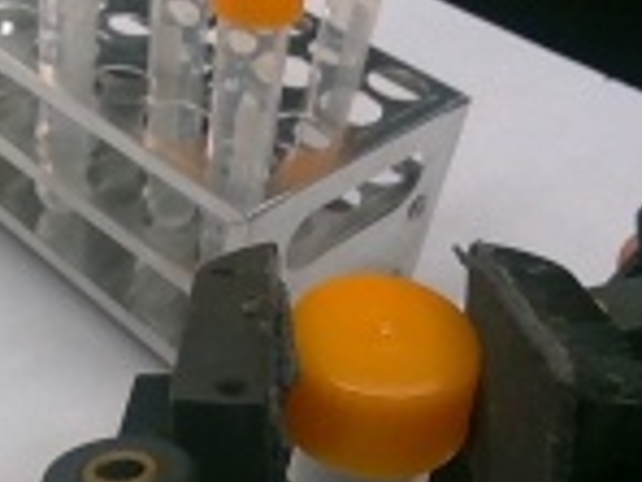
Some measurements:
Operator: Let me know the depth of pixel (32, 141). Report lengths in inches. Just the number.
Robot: 11.4
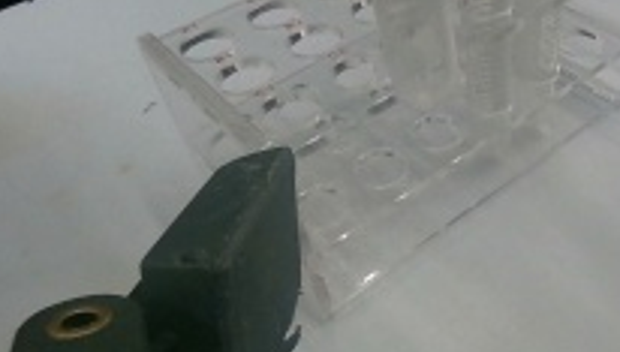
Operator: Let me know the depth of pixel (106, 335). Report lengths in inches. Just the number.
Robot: 2.8
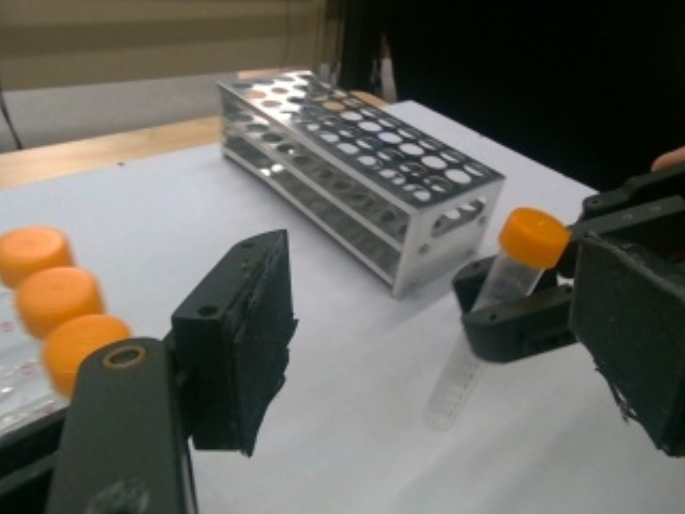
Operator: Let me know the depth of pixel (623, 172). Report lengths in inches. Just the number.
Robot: 40.2
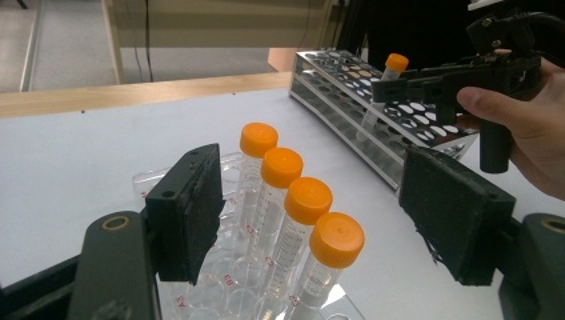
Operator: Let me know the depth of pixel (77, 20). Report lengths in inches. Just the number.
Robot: 98.9
